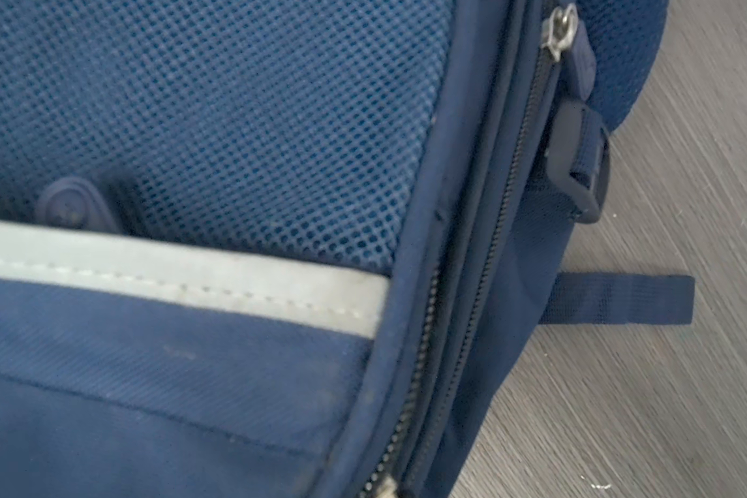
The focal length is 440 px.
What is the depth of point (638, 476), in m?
0.234
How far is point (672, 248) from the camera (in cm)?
23.8
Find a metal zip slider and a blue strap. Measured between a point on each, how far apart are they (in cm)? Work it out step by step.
Metal zip slider: at (558, 31), depth: about 13.6 cm
Blue strap: at (597, 297), depth: about 22.5 cm
Offset across the image: about 10.2 cm
Depth offset = 22.5 - 13.6 = 8.9 cm
Straight-line distance = sqrt(offset across the image^2 + depth offset^2) = sqrt(10.2^2 + 8.9^2) = 13.5 cm
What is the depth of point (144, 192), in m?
0.081
